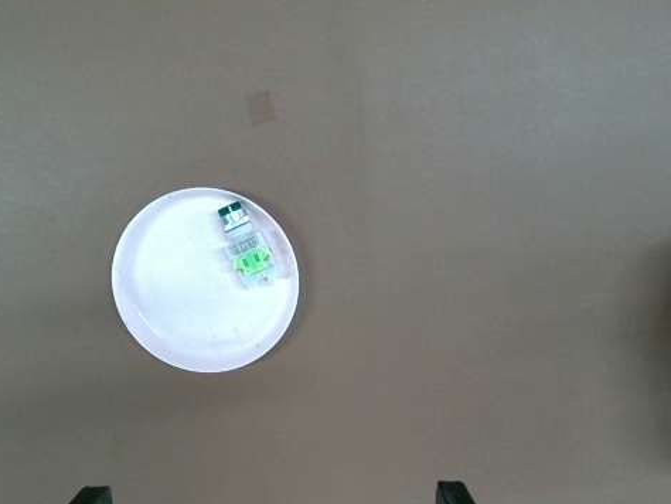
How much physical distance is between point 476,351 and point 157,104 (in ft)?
1.324

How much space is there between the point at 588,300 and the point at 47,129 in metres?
0.567

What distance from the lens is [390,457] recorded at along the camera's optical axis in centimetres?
57.9

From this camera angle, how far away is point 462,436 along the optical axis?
57.8 cm

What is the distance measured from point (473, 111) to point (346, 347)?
265mm

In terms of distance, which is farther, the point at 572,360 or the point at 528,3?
the point at 572,360

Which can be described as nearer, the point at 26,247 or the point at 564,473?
the point at 26,247

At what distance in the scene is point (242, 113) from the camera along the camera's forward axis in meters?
0.536

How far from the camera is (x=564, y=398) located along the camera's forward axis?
0.577 m

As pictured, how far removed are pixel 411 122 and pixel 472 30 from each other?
0.101 meters

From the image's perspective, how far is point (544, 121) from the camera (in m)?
0.545

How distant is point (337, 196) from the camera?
547 millimetres

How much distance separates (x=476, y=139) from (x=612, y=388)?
0.298 meters

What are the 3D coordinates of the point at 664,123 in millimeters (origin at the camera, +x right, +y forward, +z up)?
(318, 549, 123)

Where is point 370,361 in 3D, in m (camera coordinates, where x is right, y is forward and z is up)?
(0.036, 0.566, -0.114)

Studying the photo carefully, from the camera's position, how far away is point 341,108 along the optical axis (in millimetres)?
538

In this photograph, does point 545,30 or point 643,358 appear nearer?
point 545,30

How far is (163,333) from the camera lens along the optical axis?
1.819 ft

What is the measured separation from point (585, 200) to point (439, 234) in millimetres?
147

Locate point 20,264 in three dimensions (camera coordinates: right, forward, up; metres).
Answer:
(-0.322, 0.545, -0.012)

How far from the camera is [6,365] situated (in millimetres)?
556
